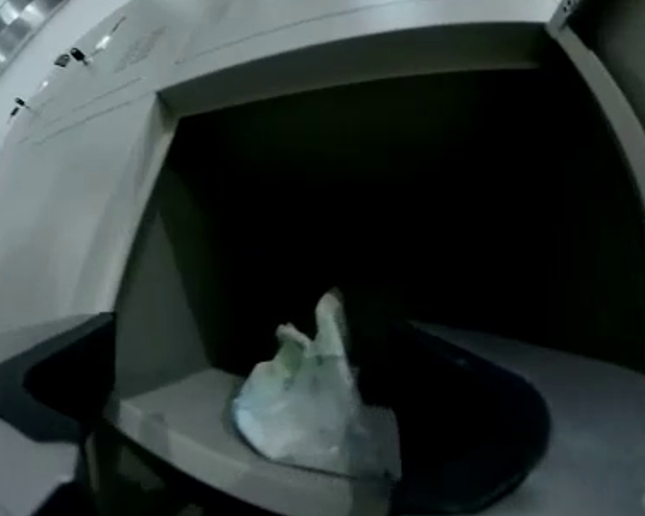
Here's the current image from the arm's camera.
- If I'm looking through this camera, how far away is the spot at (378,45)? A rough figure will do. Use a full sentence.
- The distance between the camera and the spot at (378,45) comes out to 108 millimetres.
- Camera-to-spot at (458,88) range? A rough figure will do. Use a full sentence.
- From the look of it, the spot at (458,88) is 126 millimetres from the camera.
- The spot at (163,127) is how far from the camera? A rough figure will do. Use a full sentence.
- The image puts the spot at (163,127) at a depth of 139 millimetres.
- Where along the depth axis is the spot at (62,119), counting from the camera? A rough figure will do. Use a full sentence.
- The estimated depth of the spot at (62,119) from the camera is 169 millimetres.
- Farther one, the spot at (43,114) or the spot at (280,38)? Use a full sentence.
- Checking the spot at (43,114) against the spot at (280,38), the farther from the camera turns out to be the spot at (43,114).
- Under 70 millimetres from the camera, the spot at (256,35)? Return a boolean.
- False
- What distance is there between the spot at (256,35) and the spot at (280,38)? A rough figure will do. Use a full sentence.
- Between the spot at (256,35) and the spot at (280,38), the distance is 25 millimetres.
